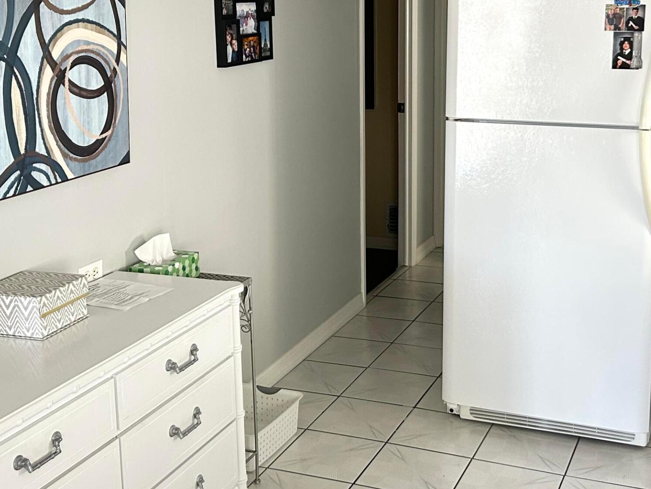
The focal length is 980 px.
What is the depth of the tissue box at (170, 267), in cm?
316.1
